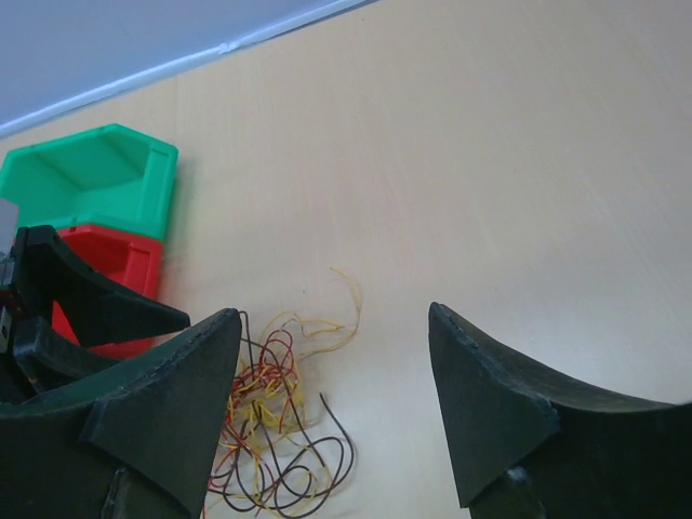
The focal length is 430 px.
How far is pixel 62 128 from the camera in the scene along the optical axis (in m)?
0.600

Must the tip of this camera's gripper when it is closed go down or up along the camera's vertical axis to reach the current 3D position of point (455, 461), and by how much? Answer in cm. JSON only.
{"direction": "down", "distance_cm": 3.5}

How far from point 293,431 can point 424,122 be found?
0.321 meters

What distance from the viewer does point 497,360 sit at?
9.4cm

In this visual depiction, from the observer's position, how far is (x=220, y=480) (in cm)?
34.2

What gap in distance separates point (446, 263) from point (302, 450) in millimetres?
194

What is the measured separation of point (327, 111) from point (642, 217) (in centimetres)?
32.6

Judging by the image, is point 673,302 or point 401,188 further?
point 401,188

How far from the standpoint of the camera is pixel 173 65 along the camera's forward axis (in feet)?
1.963

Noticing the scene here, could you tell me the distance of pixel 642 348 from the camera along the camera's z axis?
1.002 ft

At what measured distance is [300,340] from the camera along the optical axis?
1.232ft

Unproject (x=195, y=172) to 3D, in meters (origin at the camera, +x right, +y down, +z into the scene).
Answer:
(-0.178, -0.105, 0.495)

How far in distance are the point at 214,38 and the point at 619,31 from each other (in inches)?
19.29

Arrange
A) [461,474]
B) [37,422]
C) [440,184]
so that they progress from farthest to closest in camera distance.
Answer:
1. [440,184]
2. [461,474]
3. [37,422]

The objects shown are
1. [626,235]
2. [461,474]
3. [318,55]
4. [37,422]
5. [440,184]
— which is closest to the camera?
[37,422]

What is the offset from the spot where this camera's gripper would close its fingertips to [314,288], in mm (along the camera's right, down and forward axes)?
(-26, 4, 244)

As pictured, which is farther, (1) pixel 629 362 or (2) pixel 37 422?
(1) pixel 629 362

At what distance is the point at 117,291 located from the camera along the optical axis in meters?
0.293

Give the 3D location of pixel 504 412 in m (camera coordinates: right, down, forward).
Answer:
(0.029, 0.028, 0.079)

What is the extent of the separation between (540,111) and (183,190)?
1.271 ft

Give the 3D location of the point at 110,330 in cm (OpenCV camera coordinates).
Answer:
(-17.0, 4.9, 30.5)

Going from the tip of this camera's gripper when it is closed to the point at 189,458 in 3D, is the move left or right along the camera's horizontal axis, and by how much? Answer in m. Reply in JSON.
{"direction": "left", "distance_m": 0.033}

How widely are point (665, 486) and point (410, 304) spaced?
1.054 feet

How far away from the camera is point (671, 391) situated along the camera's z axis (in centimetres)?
29.0

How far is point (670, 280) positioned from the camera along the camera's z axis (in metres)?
0.320

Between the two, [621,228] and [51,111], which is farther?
[51,111]

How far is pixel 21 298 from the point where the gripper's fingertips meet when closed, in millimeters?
186
